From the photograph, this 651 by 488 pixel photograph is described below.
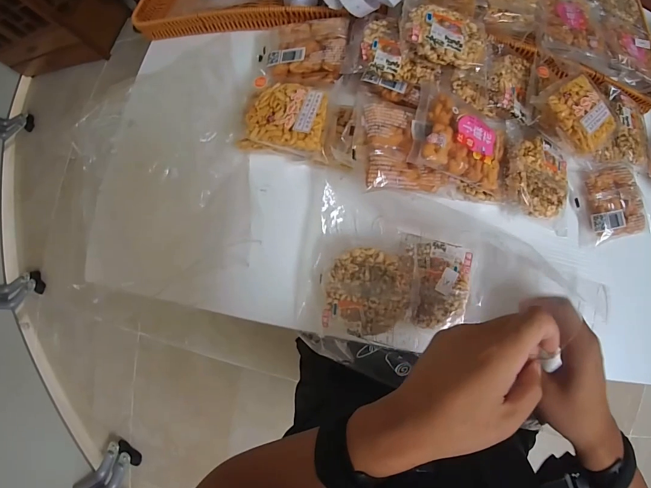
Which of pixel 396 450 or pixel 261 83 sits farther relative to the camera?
pixel 261 83

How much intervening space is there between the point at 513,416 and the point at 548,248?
0.688ft

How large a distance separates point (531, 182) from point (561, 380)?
178 mm

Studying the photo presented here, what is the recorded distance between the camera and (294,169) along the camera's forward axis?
0.383 meters

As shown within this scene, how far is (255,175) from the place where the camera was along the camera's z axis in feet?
1.272

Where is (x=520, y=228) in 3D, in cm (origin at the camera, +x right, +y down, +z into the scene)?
(19.6, -2.0, 33.9)

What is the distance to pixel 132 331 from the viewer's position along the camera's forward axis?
1.190 m

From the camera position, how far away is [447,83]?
312 millimetres

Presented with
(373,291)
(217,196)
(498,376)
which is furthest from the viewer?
(217,196)

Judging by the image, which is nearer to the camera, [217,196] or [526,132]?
[526,132]

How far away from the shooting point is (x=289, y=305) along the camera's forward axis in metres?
0.363

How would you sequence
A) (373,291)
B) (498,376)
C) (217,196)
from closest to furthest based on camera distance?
1. (498,376)
2. (373,291)
3. (217,196)

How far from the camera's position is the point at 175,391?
1.128 metres

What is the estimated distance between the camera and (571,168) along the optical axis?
0.341 meters

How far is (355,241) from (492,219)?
0.140 metres

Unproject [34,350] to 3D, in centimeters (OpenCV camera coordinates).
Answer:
(-132.7, 42.9, 124.9)

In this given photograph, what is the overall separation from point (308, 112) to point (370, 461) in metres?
0.294

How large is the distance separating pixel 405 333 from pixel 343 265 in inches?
3.23

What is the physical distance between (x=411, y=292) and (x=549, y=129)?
22.5 centimetres

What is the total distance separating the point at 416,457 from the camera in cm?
19.7

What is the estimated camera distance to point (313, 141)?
33.5 cm

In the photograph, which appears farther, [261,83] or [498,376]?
[261,83]

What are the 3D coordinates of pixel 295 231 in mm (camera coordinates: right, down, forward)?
(-29, -13, 372)
